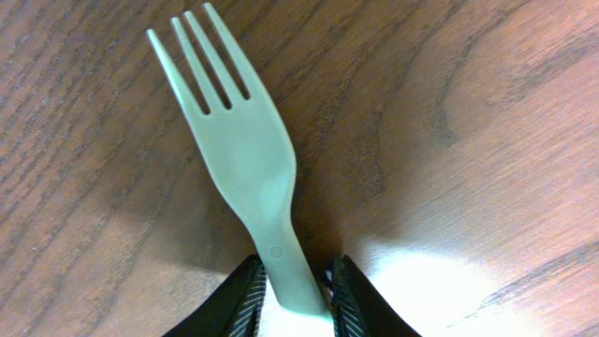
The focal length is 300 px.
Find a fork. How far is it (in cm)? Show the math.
Location: (240, 134)
Endpoints: (214, 183), (292, 148)
Size in the image = sqrt((292 - 214)**2 + (183 - 148)**2) = 85 px
Actual size ~ 2.5 cm
Depth = focal length * actual size / size in the image = 300 * 2.5 / 85 = 8.8 cm
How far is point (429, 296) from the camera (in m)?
0.098
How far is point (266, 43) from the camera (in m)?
0.084
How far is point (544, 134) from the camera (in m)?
0.084
